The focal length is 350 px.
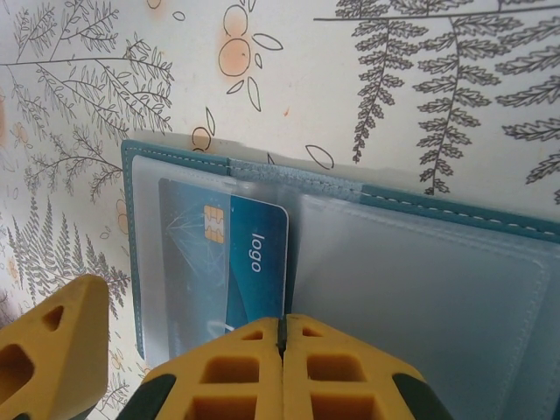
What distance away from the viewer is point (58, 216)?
199mm

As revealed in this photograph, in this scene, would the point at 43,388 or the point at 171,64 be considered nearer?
the point at 43,388

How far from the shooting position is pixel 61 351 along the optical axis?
0.087 meters

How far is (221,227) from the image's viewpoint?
112mm

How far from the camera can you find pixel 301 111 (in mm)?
95

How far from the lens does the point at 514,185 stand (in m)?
0.070

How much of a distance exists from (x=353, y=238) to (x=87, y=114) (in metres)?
0.139

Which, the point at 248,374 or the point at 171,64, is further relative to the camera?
the point at 171,64

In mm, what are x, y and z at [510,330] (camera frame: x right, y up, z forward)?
(49, -26, 73)

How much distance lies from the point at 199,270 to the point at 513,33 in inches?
4.29

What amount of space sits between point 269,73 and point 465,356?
88 mm

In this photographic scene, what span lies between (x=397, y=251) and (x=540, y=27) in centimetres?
5.2

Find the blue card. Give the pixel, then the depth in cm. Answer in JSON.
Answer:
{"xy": [254, 254], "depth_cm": 10.5}

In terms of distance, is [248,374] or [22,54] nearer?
[248,374]

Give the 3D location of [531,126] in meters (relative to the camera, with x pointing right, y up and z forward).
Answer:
(0.049, 0.016, 0.067)

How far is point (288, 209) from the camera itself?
99mm

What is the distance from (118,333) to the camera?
185mm

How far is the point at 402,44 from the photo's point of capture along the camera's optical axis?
77 millimetres
